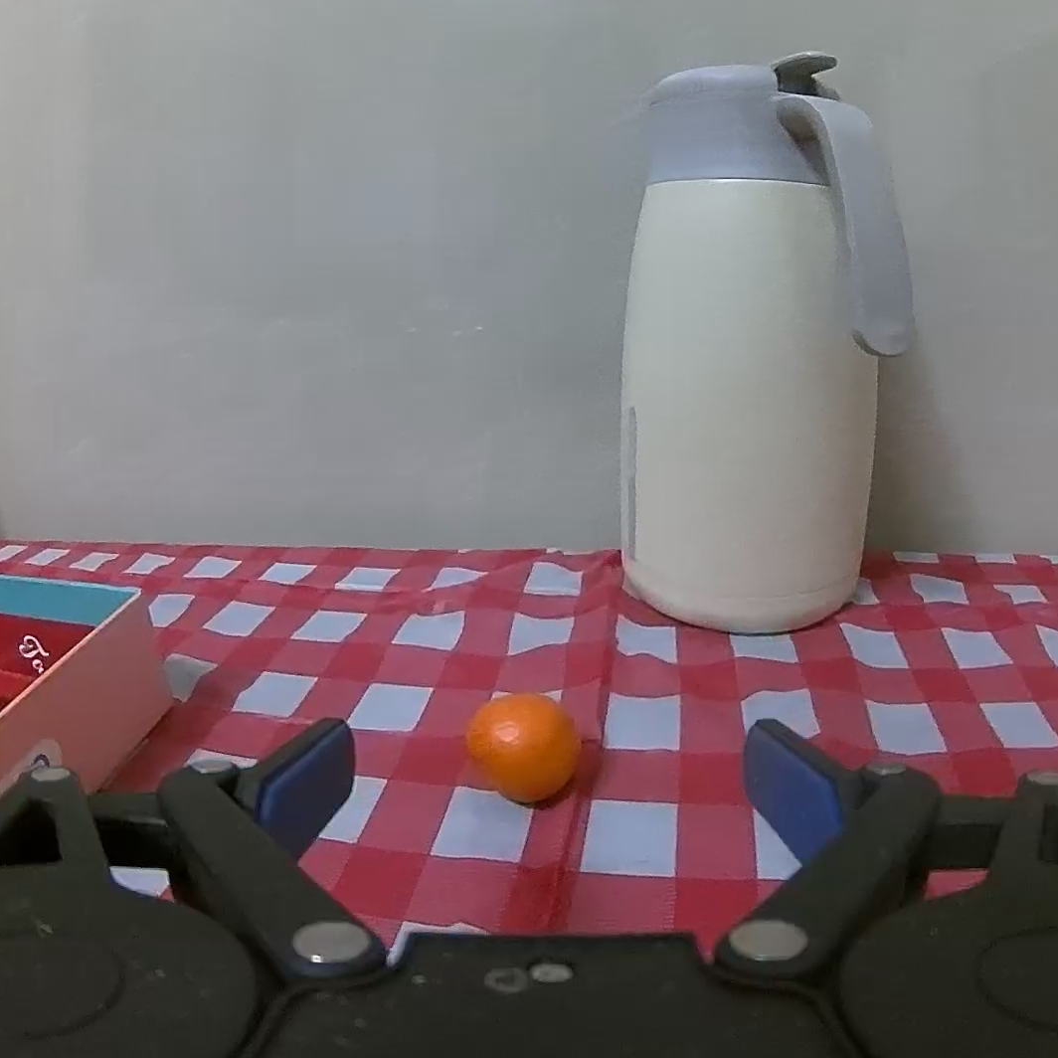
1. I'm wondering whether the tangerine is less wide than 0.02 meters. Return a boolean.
false
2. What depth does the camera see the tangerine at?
approx. 0.235 meters
